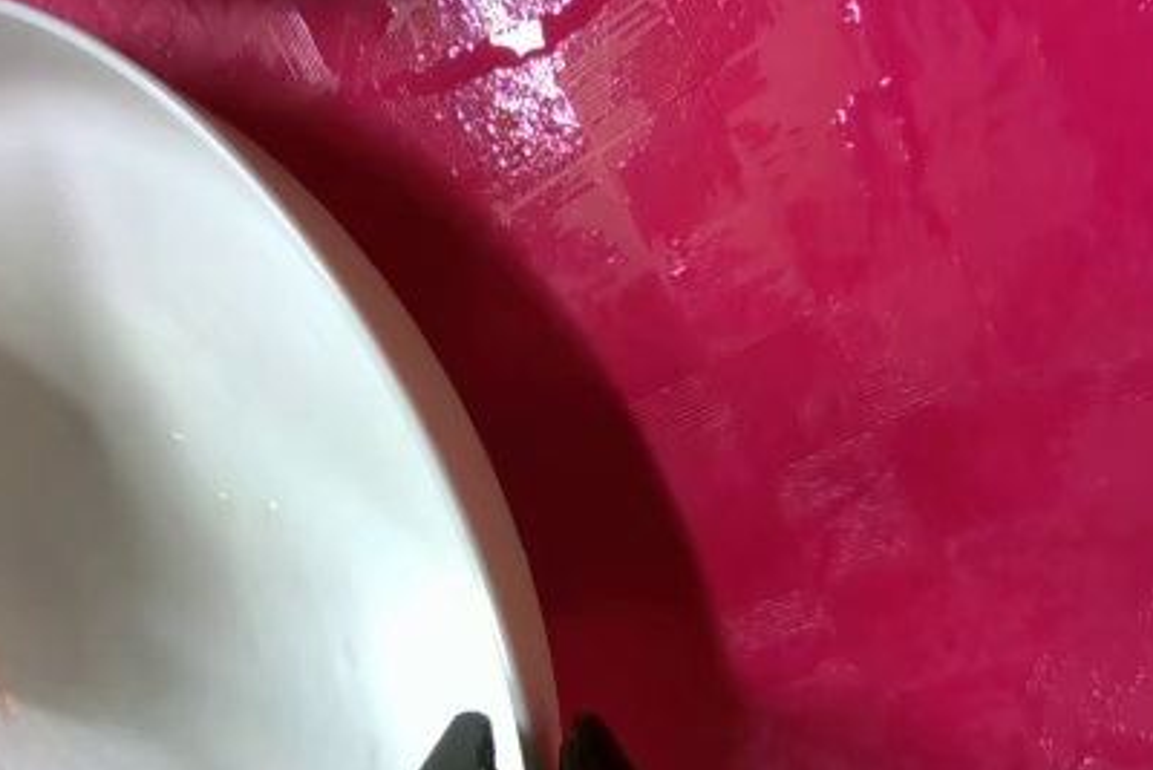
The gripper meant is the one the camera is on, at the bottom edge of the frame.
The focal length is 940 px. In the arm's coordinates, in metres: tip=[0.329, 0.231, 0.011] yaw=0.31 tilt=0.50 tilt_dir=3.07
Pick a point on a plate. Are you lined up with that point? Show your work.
Plate: pixel (79, 289)
Going straight down, the gripper lands at: (599, 671)
Error right in the picture ≈ -0.080 m
Error up in the picture ≈ 0.040 m
Picture right, in the arm's axes = (cos(yaw), sin(yaw)) = (cos(0.31), sin(0.31)) = (0.952, 0.305)
Picture up, in the arm's axes = (-sin(yaw), cos(yaw)) = (-0.305, 0.952)
Move = error right · picture right + error up · picture up = -0.080 · (0.952, 0.305) + 0.040 · (-0.305, 0.952) = (-0.088, 0.014) m
Target = tip + move = (0.329, 0.231) + (-0.088, 0.014) = (0.241, 0.245) m
Length of the move = √((-0.088)² + 0.014²) = 0.089 m
Lined up (within 0.02 m)? 0.089 ≥ 0.02, so no
